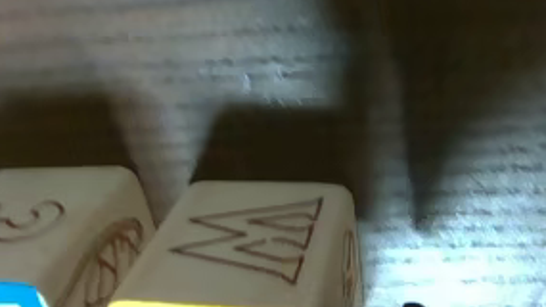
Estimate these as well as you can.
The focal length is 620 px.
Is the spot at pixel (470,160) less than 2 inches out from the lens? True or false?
False.
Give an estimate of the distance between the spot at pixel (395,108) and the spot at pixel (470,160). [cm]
1.5 centimetres.
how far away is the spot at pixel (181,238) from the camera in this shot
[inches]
3.8 inches.
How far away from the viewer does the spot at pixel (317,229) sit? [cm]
9.5 centimetres.
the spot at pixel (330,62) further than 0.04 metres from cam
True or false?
True.
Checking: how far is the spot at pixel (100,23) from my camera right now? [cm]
10.2 centimetres.
